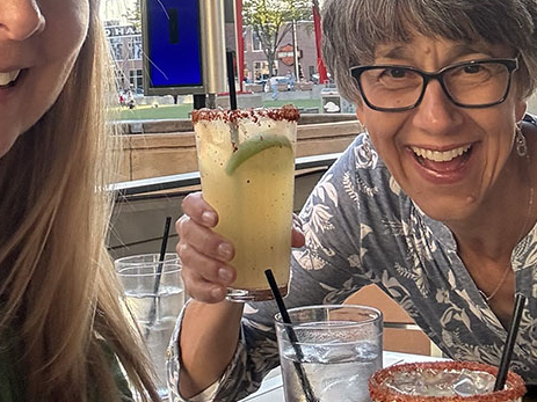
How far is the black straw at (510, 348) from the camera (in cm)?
89.2
